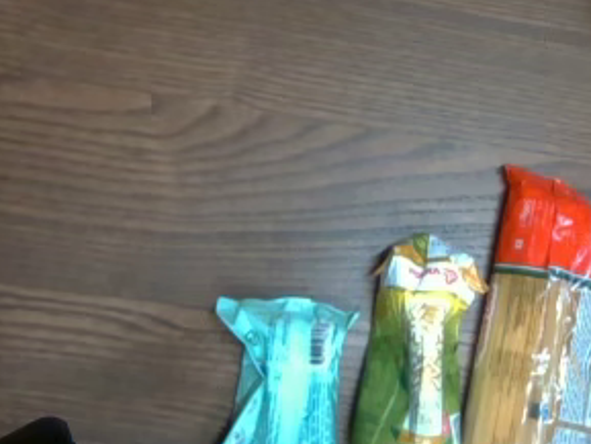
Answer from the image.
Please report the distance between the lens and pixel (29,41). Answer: 431 mm
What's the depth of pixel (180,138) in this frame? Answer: 418 mm
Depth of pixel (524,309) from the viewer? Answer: 362 mm
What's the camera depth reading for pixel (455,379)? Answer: 361 mm
